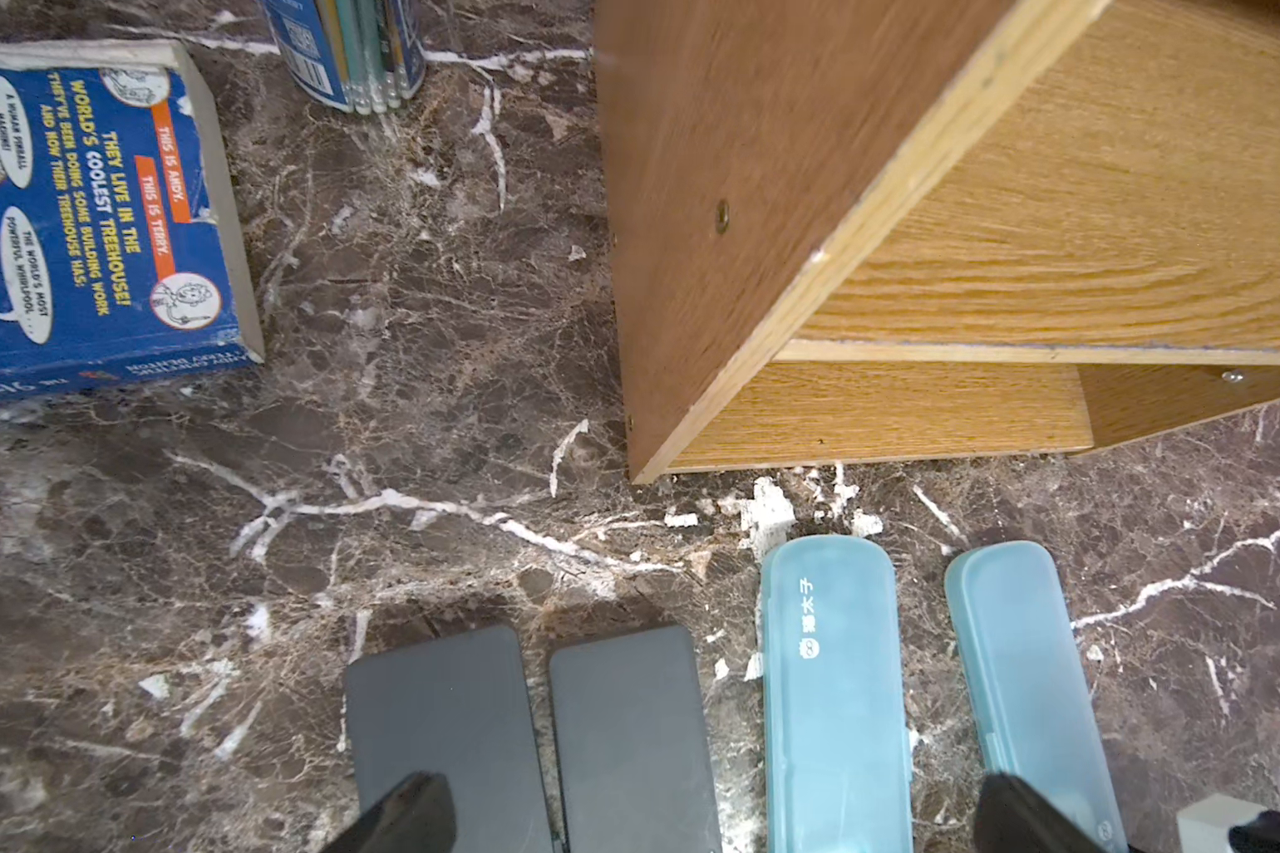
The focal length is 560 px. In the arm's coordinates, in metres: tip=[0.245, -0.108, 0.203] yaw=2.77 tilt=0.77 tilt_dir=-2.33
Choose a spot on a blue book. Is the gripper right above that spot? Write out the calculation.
Blue book: pixel (90, 266)
Spot straight below the gripper: (584, 696)
Offset right in the picture ≈ -0.200 m
Offset up in the picture ≈ 0.160 m
Picture right, in the arm's axes = (cos(yaw), sin(yaw)) = (cos(2.77), sin(2.77)) = (-0.932, 0.363)
Picture up, in the arm's axes = (-sin(yaw), cos(yaw)) = (-0.363, -0.932)
Move = offset right × picture right + offset up × picture up = -0.200 × (-0.932, 0.363) + 0.160 × (-0.363, -0.932) = (0.128, -0.222) m
New position = tip + move = (0.245, -0.108) + (0.128, -0.222) = (0.373, -0.330) m
Length of the move = √(0.128² + (-0.222)²) = 0.256 m
Lined up (within 0.02 m)? 0.256 ≥ 0.02, so no
